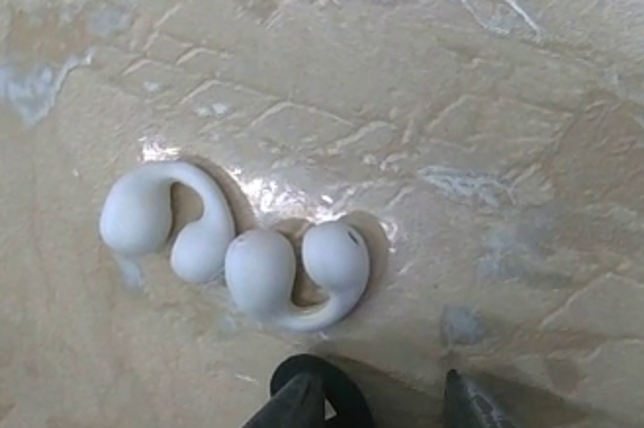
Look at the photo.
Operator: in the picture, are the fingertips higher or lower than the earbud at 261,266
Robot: The fingertips are lower in the picture.
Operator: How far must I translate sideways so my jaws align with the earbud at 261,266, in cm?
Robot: Just about 2.2cm left.
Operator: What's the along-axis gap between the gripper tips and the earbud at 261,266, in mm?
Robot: Close to 15mm.
